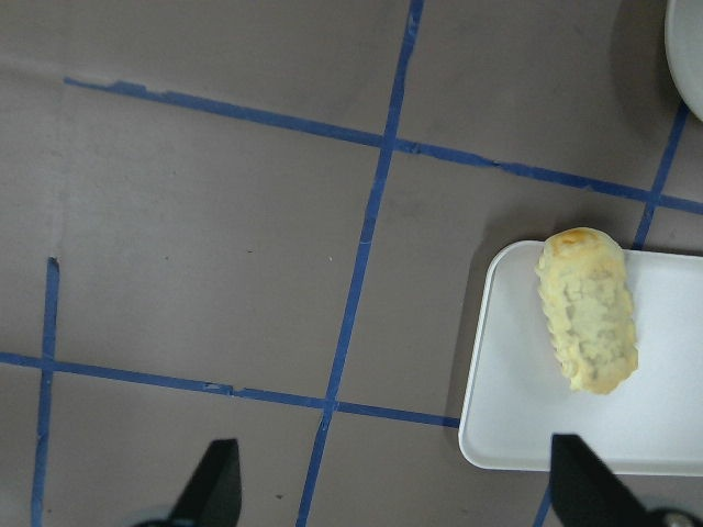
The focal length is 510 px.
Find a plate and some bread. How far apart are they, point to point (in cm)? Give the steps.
Plate: at (643, 427), depth ≈ 49.0 cm
Bread: at (587, 301), depth ≈ 40.3 cm
Difference in the image plane ≈ 15.9 cm
Depth difference = 49.0 − 40.3 = 8.7 cm
Total distance = √(difference in the image plane² + depth difference²) = √(15.9² + 8.7²) = 18.1 cm
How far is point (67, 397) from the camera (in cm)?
44.1
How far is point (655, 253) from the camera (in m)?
0.44
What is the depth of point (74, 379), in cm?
43.7
